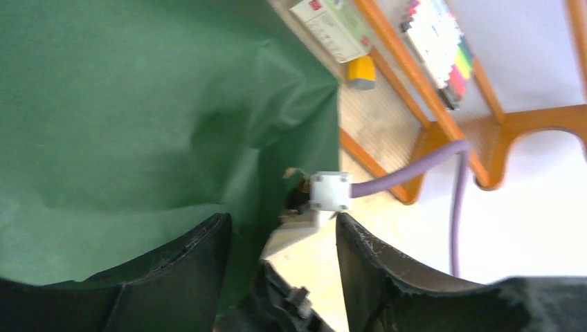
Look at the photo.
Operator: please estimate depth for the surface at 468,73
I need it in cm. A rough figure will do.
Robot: Approximately 40 cm.
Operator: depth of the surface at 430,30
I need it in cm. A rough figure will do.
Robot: Estimated at 34 cm.
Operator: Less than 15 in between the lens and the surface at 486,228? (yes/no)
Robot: no
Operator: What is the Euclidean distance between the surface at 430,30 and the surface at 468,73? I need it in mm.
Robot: Around 99 mm, point to point.
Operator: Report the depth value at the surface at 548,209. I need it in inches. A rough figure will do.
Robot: That's 19 in.
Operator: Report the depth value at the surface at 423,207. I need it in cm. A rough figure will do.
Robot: Close to 66 cm.
